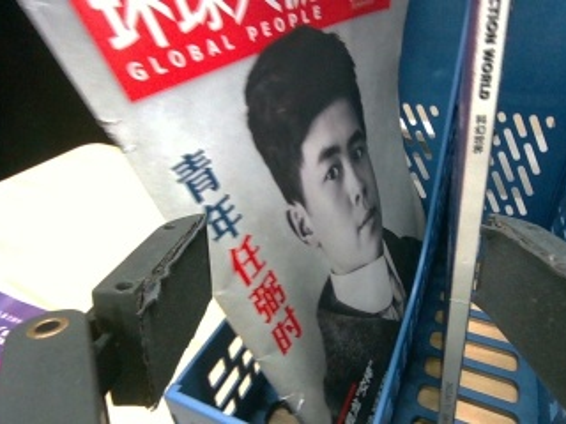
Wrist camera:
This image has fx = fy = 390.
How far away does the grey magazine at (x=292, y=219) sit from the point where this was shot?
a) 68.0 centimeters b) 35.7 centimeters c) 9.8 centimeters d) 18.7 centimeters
d
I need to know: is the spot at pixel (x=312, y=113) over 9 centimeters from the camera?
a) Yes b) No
a
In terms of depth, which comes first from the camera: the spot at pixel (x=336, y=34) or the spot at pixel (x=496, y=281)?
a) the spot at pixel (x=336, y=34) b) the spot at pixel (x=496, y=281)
b
